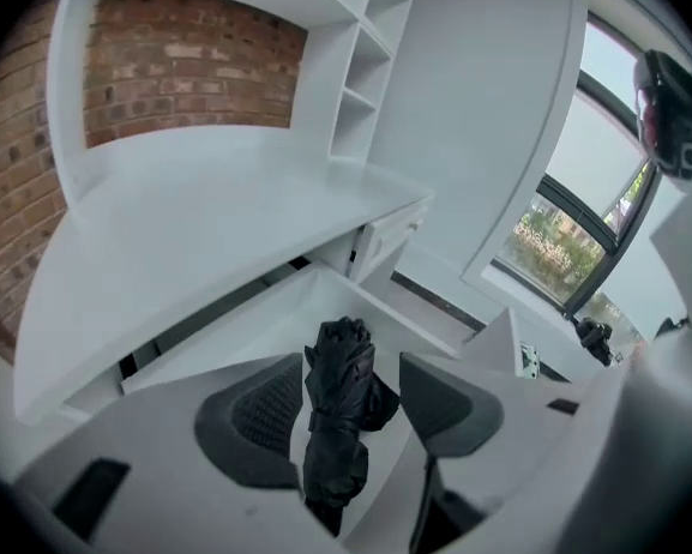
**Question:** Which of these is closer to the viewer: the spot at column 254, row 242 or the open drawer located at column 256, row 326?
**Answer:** the spot at column 254, row 242

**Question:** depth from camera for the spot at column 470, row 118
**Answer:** about 60.4 centimeters

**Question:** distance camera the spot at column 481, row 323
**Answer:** about 112.8 centimeters

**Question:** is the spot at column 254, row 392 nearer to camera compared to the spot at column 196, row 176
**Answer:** yes

